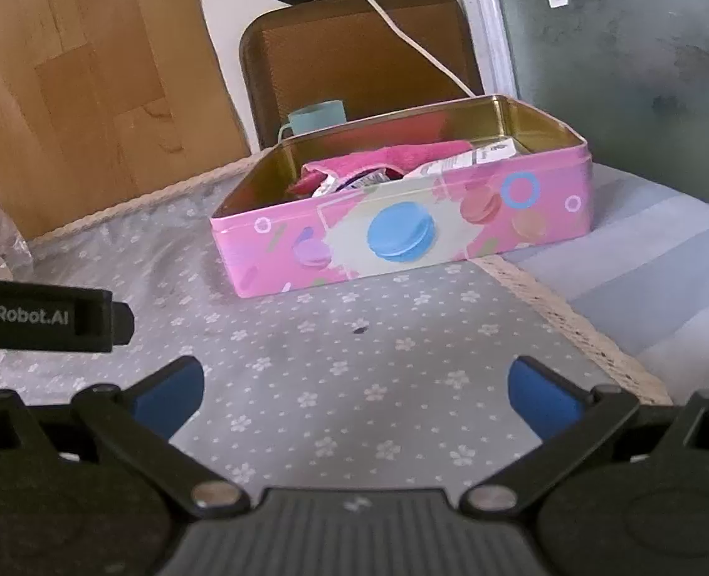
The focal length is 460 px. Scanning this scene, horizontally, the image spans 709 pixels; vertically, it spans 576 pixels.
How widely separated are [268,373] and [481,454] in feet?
0.479

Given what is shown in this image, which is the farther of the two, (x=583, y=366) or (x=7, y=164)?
(x=7, y=164)

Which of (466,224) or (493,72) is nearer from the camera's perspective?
(466,224)

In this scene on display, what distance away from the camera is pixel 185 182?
0.666 m

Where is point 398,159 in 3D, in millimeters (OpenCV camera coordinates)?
(44, -127, 451)

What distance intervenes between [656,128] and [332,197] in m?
0.390

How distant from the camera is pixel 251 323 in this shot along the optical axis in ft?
1.137

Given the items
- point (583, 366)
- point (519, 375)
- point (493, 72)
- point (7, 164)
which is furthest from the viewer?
point (493, 72)

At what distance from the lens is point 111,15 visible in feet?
1.702

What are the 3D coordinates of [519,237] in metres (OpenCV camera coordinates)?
(0.125, -0.037, 0.337)

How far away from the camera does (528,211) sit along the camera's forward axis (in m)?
0.326

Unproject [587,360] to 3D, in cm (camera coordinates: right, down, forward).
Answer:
(12.7, 4.2, 23.3)

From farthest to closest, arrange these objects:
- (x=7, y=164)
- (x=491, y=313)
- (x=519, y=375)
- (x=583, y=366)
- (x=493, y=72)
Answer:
(x=493, y=72), (x=7, y=164), (x=491, y=313), (x=583, y=366), (x=519, y=375)

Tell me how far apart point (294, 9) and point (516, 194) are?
477 millimetres

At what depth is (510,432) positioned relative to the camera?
0.693 feet

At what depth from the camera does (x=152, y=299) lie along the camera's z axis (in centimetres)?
42.6

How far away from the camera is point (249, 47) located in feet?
1.947

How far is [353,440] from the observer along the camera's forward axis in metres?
0.232

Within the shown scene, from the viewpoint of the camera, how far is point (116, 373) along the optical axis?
327 mm

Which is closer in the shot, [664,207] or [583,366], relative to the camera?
[583,366]

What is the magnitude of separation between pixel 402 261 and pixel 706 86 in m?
0.362

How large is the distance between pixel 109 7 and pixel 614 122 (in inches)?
27.76

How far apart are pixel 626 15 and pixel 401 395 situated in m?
0.474
